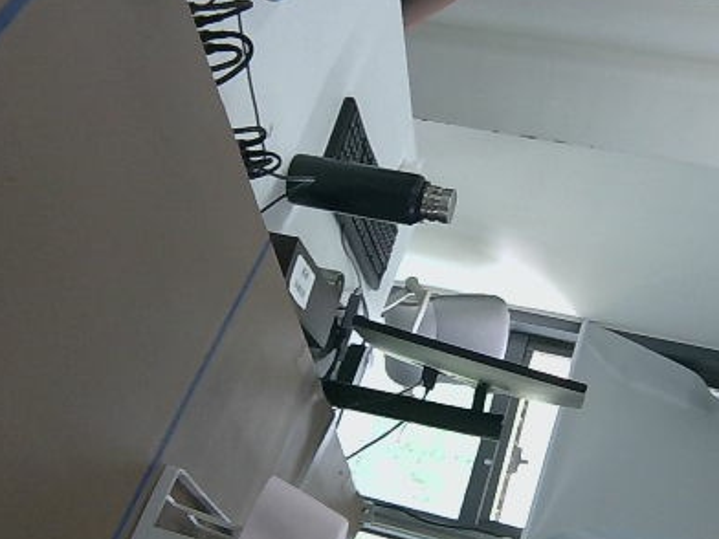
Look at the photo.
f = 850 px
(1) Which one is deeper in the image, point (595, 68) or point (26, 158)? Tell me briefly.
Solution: It's point (595, 68).
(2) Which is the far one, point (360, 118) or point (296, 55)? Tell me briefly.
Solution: Point (360, 118), I'd say.
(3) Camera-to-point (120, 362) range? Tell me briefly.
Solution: Close to 67.1 cm.
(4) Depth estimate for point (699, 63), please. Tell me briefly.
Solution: Estimated at 243.9 cm.
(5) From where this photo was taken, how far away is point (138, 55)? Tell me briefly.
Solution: Its depth is about 61.5 cm.
